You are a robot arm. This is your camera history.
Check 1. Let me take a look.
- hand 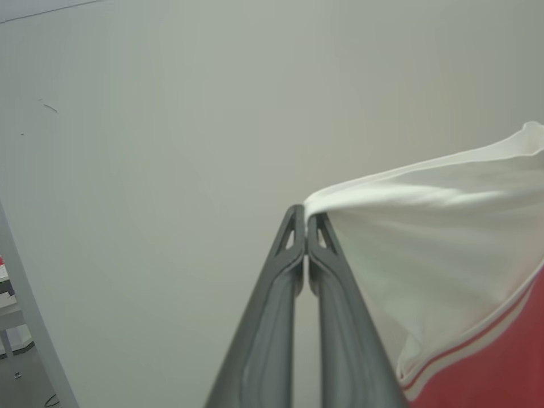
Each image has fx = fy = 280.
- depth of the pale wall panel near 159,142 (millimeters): 361
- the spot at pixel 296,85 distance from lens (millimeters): 386
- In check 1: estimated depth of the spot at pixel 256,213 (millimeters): 414
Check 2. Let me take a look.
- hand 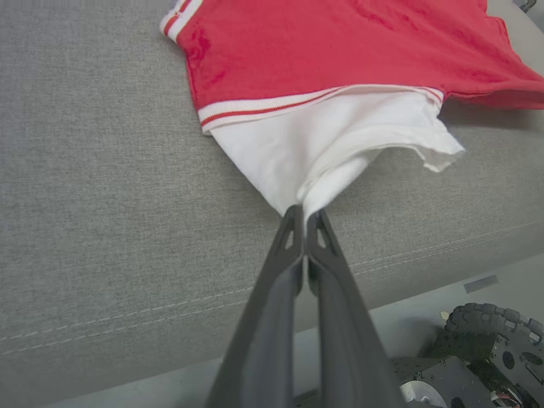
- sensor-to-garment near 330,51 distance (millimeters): 228
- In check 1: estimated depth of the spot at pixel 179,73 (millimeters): 355
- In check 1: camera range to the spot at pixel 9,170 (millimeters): 279
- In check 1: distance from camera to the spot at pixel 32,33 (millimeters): 322
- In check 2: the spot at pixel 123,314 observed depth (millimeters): 153
